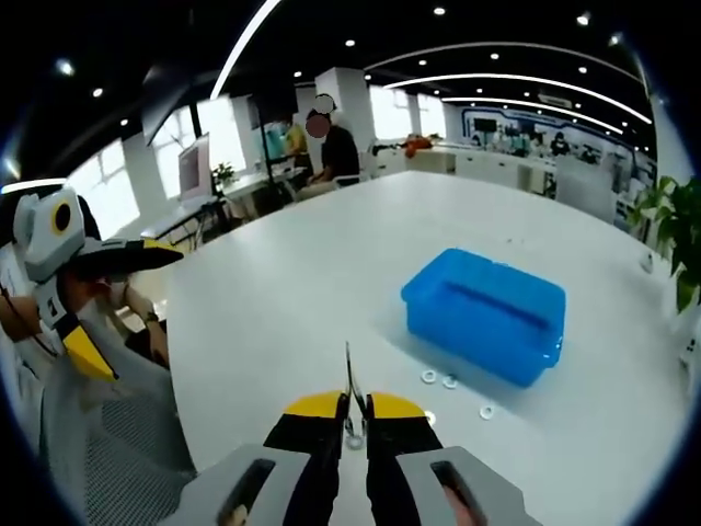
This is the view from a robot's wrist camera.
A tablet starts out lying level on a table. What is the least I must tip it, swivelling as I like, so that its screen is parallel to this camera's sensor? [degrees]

60

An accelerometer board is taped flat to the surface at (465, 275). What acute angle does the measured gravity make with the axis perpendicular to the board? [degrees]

77

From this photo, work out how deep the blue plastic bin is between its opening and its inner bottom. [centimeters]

5

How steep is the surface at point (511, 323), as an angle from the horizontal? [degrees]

3

